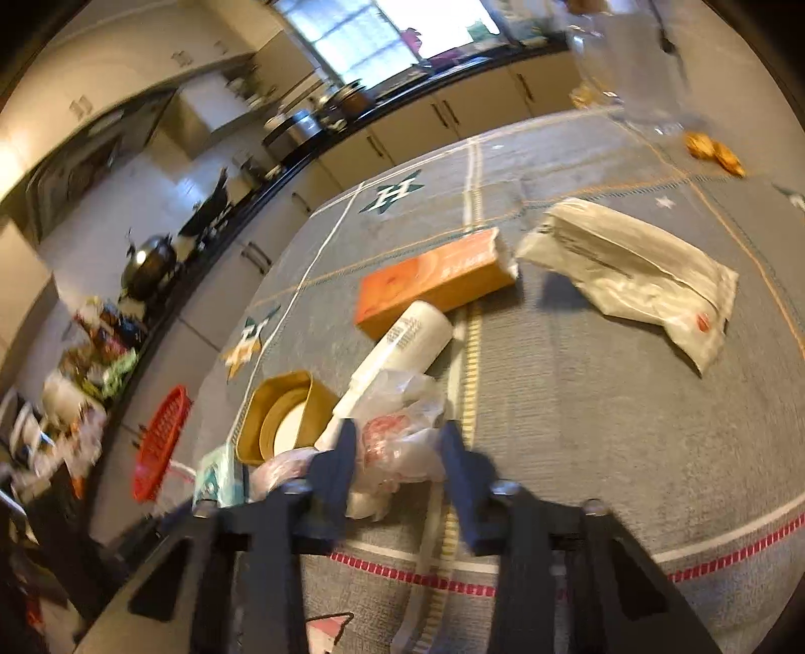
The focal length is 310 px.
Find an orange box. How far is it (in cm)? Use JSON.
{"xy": [451, 275], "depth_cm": 17.4}
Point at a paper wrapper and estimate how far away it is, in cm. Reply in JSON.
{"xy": [635, 271], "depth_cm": 11.6}
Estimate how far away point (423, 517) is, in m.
0.124
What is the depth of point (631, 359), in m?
0.112
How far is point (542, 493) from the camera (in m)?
0.104
